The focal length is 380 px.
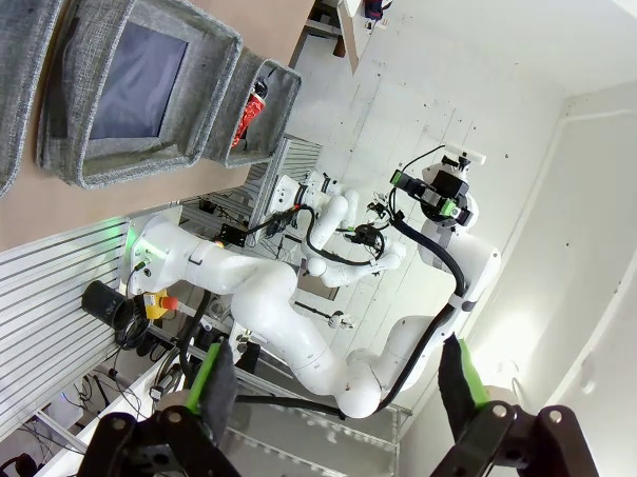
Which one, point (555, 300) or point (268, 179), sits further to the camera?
point (555, 300)

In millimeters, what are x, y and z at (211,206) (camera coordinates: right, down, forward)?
(-719, -215, 2511)

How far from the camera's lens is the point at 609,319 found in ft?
5.277

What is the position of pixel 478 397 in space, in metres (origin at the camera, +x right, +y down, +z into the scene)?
(0.046, 0.046, 0.098)

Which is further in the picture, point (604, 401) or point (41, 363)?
point (604, 401)

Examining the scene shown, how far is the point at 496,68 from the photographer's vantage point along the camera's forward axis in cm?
298.0

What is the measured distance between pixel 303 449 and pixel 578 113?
3840 millimetres

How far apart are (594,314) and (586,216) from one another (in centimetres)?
78.0

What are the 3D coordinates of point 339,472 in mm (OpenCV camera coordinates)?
(179, 1992, 2847)

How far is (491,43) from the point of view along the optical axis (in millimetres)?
2757

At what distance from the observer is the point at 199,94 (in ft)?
1.839

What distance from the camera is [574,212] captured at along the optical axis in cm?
237.9

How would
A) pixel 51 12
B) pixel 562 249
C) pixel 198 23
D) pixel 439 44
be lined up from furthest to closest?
pixel 439 44 → pixel 562 249 → pixel 198 23 → pixel 51 12

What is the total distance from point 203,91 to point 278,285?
45.4 cm

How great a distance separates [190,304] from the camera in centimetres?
350.4

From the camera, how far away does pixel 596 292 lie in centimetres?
178.9

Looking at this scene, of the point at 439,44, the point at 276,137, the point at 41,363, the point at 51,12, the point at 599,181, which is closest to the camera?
the point at 51,12

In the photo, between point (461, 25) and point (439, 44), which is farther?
point (439, 44)

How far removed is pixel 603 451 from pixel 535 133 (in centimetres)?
273.4

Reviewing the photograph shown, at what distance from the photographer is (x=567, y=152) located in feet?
9.042

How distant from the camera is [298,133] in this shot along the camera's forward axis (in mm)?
3393

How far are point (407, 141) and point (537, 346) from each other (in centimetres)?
200.1

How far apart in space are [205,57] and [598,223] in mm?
2474
